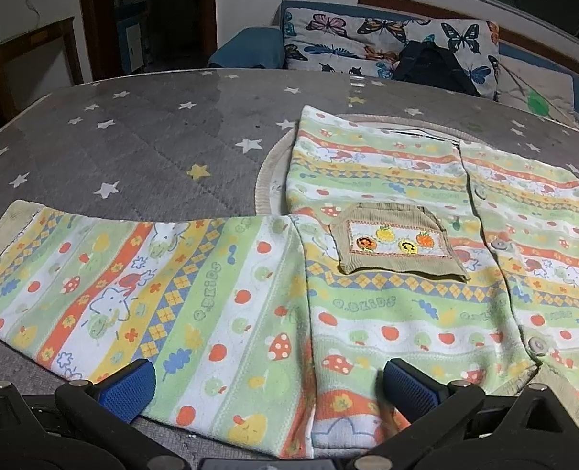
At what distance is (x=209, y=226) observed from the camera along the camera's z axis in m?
0.212

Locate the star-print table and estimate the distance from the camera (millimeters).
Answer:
(125,156), 303 millimeters

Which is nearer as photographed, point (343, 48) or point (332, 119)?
point (332, 119)

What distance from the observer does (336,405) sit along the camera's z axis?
122 millimetres

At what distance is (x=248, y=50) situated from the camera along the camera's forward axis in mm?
1210

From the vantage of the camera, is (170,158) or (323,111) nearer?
(170,158)

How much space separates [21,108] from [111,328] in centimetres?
286.7

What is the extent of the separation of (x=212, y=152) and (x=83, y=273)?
16.4cm

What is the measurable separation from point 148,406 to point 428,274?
16.7 centimetres

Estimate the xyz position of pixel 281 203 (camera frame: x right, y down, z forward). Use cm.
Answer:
(-0.5, -2.2, 25.0)

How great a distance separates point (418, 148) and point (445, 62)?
1.454m

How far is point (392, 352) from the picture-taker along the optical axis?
15.6 centimetres

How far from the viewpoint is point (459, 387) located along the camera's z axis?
0.091 meters

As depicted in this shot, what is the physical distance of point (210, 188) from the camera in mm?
262

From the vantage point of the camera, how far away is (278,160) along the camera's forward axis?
29.7 centimetres

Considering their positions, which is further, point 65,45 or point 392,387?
point 65,45

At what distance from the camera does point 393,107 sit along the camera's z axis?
42.5cm

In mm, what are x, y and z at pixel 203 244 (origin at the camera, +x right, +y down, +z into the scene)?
(-49, 5, 201)
